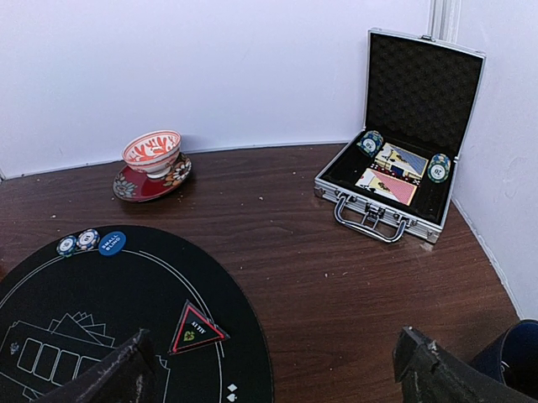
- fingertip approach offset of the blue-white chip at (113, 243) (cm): 26.2
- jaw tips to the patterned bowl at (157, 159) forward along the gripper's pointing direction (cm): 37.9
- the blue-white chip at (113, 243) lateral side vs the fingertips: left
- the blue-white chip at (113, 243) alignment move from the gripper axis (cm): left: 24.6, then down: 12.8
